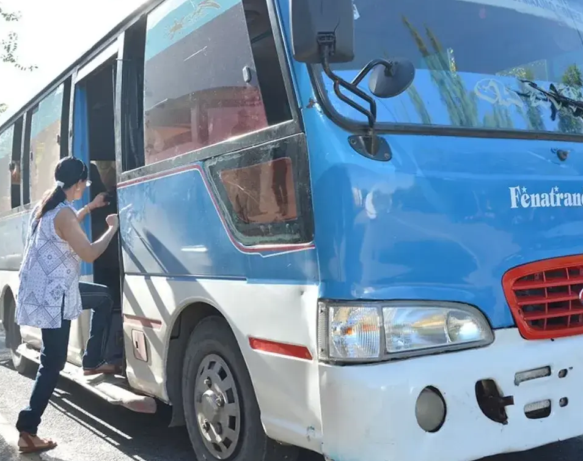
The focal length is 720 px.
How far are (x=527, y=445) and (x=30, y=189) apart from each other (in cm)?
548

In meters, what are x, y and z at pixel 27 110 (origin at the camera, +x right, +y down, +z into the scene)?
(-2.69, -1.22, 7.30)

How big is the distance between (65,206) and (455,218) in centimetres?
267

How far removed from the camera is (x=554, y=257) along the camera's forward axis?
123 inches

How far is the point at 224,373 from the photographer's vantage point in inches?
144

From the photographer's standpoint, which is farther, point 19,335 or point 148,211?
point 19,335

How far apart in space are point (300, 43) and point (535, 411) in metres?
1.77

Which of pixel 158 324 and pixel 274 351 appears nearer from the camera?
pixel 274 351

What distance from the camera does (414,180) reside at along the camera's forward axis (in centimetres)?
291

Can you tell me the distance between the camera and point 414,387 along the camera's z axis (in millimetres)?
2756

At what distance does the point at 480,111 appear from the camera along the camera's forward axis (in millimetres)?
3273

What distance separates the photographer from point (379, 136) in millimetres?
2937

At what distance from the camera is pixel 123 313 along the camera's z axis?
476cm

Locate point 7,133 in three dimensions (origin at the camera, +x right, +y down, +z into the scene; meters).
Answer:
(-3.27, -1.12, 8.26)

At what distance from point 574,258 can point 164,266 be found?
2.19 meters

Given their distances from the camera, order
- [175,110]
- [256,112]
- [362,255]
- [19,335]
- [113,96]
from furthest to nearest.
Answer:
[19,335], [113,96], [175,110], [256,112], [362,255]

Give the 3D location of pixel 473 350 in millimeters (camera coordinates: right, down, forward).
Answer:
(724, 478, 2894)

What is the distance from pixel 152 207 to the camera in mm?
4264

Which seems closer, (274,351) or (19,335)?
(274,351)

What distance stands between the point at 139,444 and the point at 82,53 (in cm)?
292

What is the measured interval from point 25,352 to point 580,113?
546 cm

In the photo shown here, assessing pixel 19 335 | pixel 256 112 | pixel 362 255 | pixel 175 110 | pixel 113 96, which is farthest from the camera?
pixel 19 335

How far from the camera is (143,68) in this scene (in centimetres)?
453
